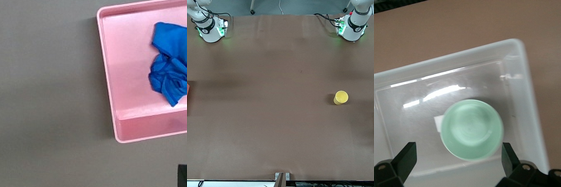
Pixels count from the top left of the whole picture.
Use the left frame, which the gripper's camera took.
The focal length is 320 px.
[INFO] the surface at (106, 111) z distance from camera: 66 cm
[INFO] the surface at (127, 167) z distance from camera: 69 cm
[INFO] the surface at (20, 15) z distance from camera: 62 cm
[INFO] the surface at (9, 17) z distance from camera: 62 cm
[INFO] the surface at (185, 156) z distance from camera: 68 cm
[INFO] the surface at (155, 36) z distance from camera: 61 cm
